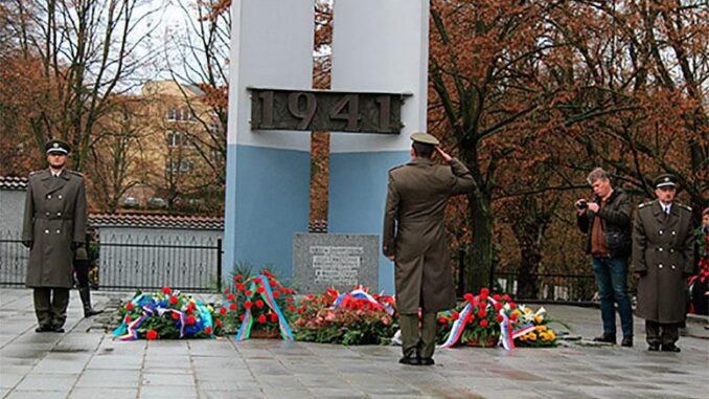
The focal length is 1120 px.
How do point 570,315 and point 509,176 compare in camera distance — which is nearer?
point 570,315

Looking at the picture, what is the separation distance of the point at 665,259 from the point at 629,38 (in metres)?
11.8

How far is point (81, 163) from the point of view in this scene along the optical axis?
1483 inches

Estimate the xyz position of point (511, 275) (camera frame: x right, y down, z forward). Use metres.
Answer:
(4.25, 2.06, 30.34)

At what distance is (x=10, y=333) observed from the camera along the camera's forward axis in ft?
37.5

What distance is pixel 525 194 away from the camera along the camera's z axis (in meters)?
26.7

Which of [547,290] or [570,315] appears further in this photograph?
[547,290]

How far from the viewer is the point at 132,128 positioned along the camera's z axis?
45.6 metres

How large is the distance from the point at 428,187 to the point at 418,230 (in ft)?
1.25

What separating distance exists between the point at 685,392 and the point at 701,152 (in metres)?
18.4

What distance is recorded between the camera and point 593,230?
12.4m

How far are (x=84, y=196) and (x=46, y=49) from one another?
94.7 feet

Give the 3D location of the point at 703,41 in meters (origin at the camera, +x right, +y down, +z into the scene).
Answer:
(6.85, -3.10, 22.06)

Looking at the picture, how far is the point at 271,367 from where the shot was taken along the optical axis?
9203 millimetres

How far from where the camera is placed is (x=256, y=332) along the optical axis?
38.2 feet

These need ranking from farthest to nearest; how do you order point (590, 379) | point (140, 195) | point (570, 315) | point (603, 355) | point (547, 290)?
point (140, 195) > point (547, 290) > point (570, 315) > point (603, 355) > point (590, 379)

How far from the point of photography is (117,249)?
25906mm

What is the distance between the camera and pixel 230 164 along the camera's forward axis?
14.2 metres

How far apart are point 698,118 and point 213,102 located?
12.2m

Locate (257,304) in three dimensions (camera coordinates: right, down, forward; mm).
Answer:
(-991, 1071, 11508)

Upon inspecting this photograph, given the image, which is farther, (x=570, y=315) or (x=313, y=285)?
(x=570, y=315)

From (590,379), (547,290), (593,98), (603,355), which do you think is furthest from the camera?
(547,290)

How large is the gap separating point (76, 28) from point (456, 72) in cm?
2001
